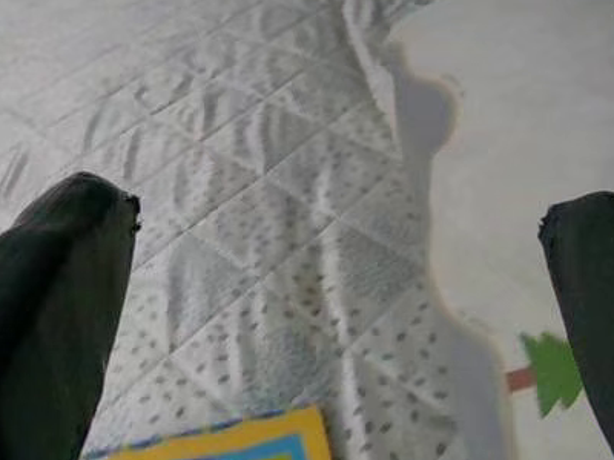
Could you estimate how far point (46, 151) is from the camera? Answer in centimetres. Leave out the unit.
71.5

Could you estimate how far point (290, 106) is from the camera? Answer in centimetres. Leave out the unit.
69.3

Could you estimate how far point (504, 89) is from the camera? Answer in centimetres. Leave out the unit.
41.5

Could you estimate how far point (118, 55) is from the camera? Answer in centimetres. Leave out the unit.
84.3

